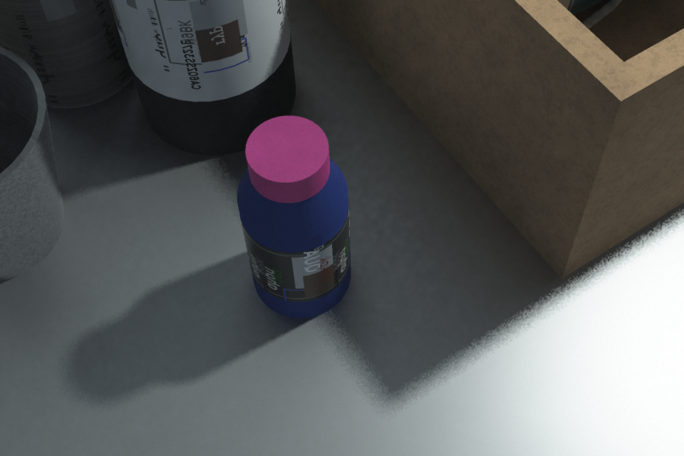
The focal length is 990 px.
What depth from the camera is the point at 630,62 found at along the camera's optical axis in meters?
0.336

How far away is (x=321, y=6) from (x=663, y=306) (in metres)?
0.230

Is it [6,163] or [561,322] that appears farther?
[6,163]

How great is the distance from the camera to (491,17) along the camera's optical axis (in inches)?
14.66

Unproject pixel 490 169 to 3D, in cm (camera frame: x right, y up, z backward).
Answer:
(6.6, 2.6, -43.7)

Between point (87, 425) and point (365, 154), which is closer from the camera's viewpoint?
point (87, 425)

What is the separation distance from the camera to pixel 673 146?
38.7cm

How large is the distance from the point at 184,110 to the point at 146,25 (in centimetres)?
5.2

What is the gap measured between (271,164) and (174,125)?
0.118 meters

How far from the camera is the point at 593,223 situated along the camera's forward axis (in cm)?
39.9

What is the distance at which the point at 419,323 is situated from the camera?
419 millimetres

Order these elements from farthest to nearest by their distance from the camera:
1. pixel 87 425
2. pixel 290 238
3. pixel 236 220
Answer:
pixel 236 220, pixel 87 425, pixel 290 238

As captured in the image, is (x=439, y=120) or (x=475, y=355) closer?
(x=475, y=355)

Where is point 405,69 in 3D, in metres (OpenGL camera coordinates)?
(0.030, 0.074, -0.463)

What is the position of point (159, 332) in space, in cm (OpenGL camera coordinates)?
(-7.8, -4.4, -42.0)

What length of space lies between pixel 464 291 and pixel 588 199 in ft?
0.246

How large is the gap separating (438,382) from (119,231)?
6.26 inches

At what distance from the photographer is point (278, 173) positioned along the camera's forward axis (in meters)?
0.349

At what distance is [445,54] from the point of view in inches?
16.54

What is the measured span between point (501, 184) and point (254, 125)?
0.383ft

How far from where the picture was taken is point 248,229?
1.236 feet

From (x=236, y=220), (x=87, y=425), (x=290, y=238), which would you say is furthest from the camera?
(x=236, y=220)

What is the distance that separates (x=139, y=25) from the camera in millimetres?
403
